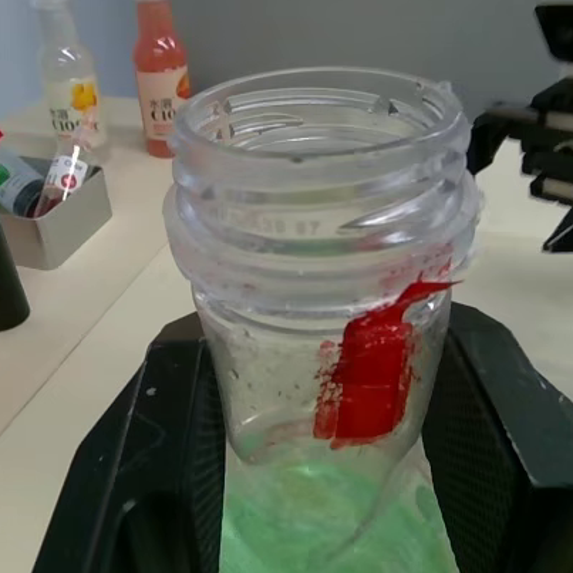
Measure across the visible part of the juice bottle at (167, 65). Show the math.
Physical span ~ 5.7 cm
Edge pixels: (136, 69), (186, 63)
Apparent span = sqrt((186 - 136)**2 + (69 - 63)**2) = 50 px
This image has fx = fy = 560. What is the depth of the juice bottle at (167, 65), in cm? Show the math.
Distance from the camera = focal length * physical span / apparent span = 560 * 5.7 / 50 = 63.8 cm
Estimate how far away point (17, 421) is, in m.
0.365
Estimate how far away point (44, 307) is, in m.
0.459
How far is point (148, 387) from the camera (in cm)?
6.9
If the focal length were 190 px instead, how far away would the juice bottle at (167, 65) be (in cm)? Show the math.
Distance from the camera = focal length * physical span / apparent span = 190 * 5.7 / 50 = 21.7 cm
